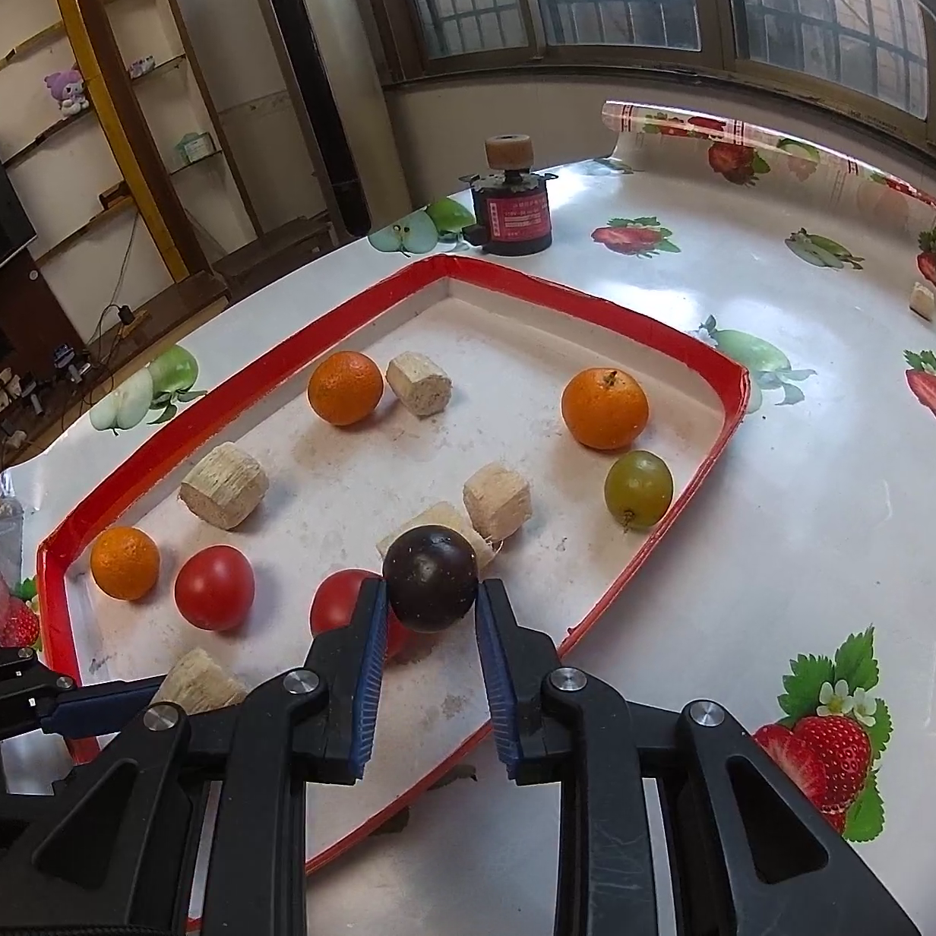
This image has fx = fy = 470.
Seen from the camera, the offset of the green grape located at <639, 485> from the red-rimmed tray located at <508, 333> is 27mm to the right, 81mm down and 102mm back.
Relative to the dark round fruit located at <428, 564>, the green grape located at <639, 485> is on the right in the image.
Distance to the camera of the red-rimmed tray located at <508, 333>, compared with the dark round fruit located at <428, 564>: farther.
In this shot, the vertical image direction of the red-rimmed tray located at <508, 333> with respect to the dark round fruit located at <428, 564> is up.
